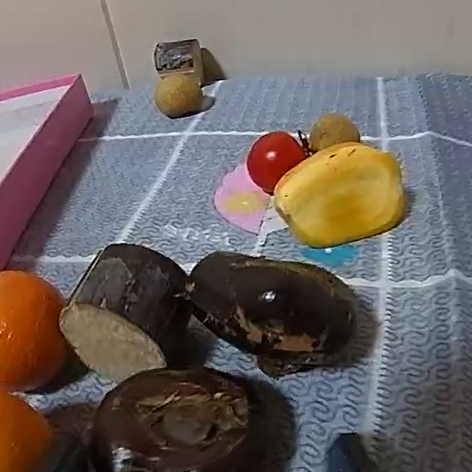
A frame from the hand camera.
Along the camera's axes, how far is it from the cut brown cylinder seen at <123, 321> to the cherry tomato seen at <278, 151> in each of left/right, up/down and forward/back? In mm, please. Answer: right: 52, up: 68, forward: 65
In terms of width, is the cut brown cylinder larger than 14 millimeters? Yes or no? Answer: yes
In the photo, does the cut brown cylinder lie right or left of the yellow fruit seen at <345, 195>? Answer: left
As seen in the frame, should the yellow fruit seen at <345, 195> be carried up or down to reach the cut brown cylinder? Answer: down
